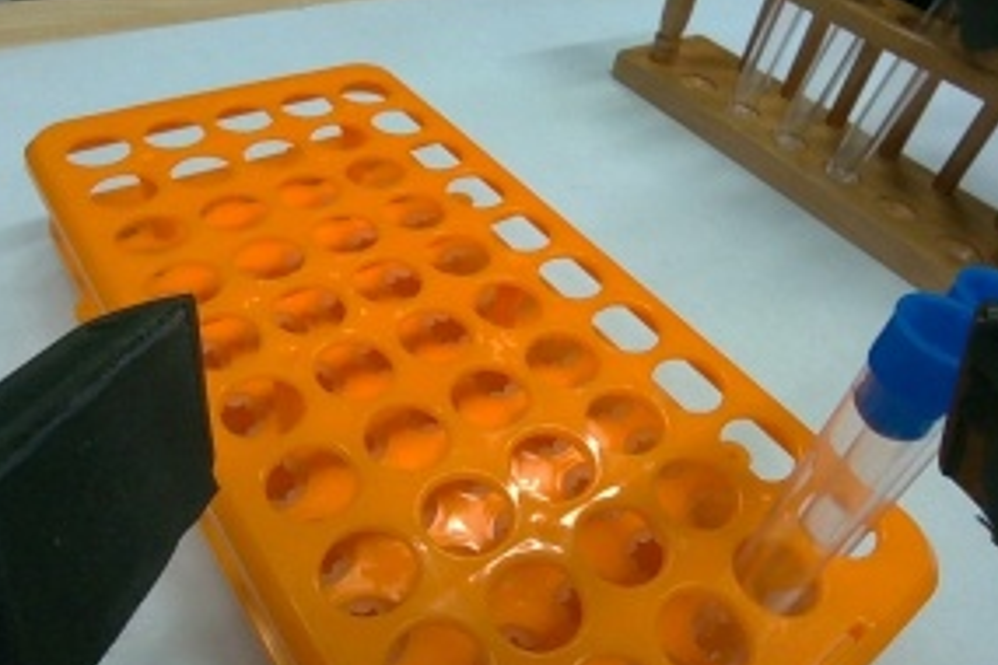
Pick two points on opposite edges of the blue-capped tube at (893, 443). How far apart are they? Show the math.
True size ≈ 1.7 cm
Edge pixels: (842, 404), (922, 466)
Apparent size = √((922 - 842)² + (466 - 404)²) = 101 px
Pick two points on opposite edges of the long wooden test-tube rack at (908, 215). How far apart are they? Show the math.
True size ≈ 8.7 cm
Edge pixels: (846, 236), (940, 32)
Apparent size = √((940 - 846)² + (236 - 32)²) = 225 px
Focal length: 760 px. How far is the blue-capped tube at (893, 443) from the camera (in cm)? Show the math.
Distance from the camera = focal length · true size / apparent size = 760 · 1.7 / 101 = 12.8 cm
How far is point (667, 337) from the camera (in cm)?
19.9
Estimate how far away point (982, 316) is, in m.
0.081
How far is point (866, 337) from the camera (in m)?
0.287
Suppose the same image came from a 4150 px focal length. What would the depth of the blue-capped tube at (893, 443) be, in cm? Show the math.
Distance from the camera = focal length · true size / apparent size = 4150 · 1.7 / 101 = 69.9 cm
